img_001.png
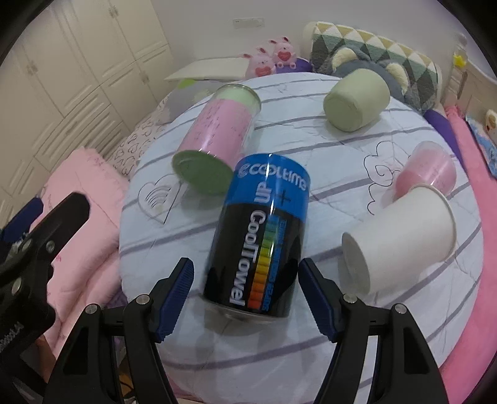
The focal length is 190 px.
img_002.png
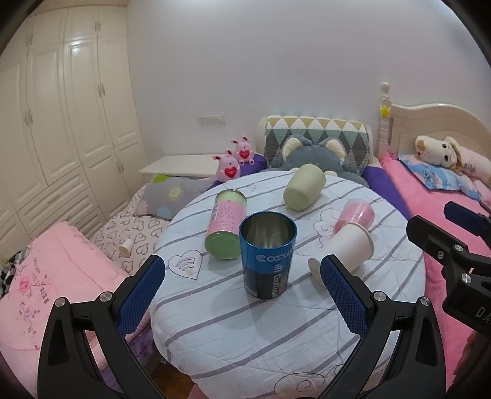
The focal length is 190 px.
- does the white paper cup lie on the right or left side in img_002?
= left
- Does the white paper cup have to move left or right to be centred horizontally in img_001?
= left
